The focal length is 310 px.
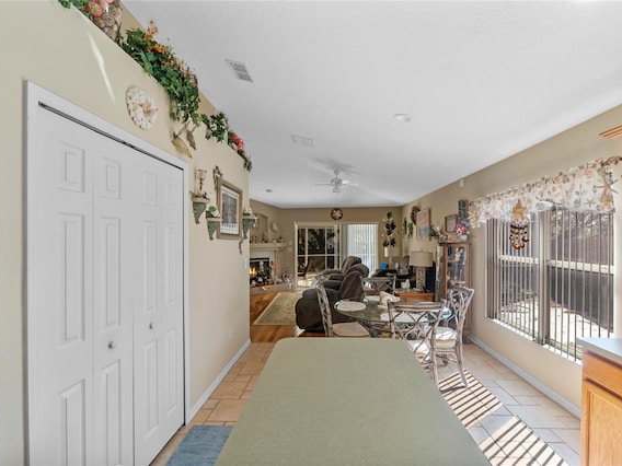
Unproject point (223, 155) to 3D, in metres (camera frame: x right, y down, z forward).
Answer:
(-0.92, -0.82, 3.30)

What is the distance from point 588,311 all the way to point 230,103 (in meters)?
3.66

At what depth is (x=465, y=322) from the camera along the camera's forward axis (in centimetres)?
422

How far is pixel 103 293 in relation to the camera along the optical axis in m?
1.56

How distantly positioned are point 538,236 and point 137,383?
355 centimetres

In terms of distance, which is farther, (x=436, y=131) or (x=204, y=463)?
(x=436, y=131)

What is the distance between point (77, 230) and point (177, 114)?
1.20 m

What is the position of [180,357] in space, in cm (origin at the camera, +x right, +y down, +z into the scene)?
(-98, 93, 235)

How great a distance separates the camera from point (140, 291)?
73.6 inches

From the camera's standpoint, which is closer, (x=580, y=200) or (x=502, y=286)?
(x=580, y=200)

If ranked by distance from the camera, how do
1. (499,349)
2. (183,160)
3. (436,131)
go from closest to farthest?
(183,160), (436,131), (499,349)

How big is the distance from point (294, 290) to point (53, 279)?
7.70 metres

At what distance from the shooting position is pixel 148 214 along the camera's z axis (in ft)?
6.38

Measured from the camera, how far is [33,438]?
117 cm

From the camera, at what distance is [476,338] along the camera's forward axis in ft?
13.3

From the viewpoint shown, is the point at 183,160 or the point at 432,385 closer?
the point at 432,385

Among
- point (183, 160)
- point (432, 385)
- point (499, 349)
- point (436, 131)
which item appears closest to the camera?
point (432, 385)

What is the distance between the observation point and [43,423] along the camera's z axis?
4.02 feet

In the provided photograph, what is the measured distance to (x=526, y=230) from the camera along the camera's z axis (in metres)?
3.07

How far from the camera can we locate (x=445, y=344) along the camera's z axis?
2882 mm

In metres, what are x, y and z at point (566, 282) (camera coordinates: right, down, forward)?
(2.26, 0.44, 2.59)

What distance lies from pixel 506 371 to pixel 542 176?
2.08m

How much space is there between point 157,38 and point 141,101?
2.19ft
